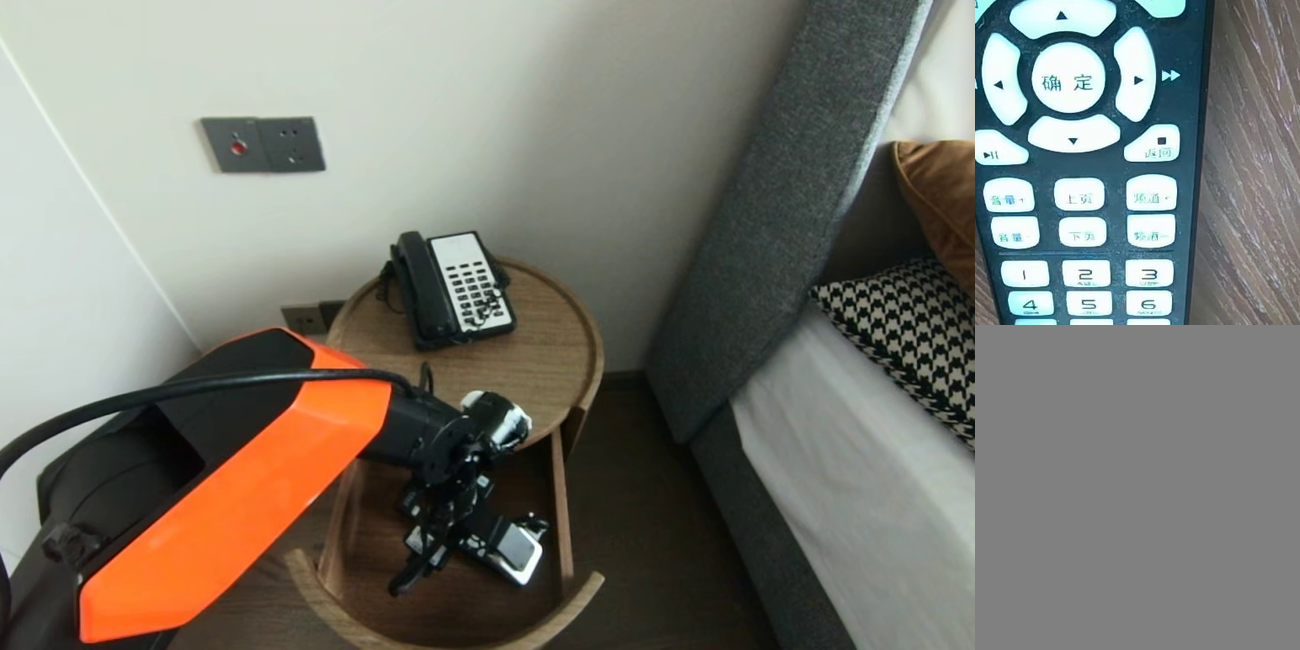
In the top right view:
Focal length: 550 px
**Question:** Please report the distance between the lens and the black remote control seen at (1072, 136). (Unit: cm) A rough figure will do. Answer in JSON.
**Answer:** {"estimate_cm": 11}

**Question:** How much distance separates the camera from the spot at (1227, 61), in cm? A rough figure will do. Answer in JSON.
**Answer:** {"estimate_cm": 12}

**Question:** Depth check: which is nearer the camera, the spot at (1041, 217) or the spot at (1132, 34)? Answer in JSON.
**Answer:** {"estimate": "spot at (1132, 34)"}

**Question:** Between the spot at (1148, 1) and the spot at (1146, 173), which is further from where the shot was taken? Answer in JSON.
**Answer:** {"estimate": "spot at (1146, 173)"}

**Question:** Let me check the distance from the black remote control seen at (1072, 136) to the spot at (1041, 217). (Unit: cm) A rough figure will do. Answer in JSON.
**Answer:** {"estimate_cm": 2}

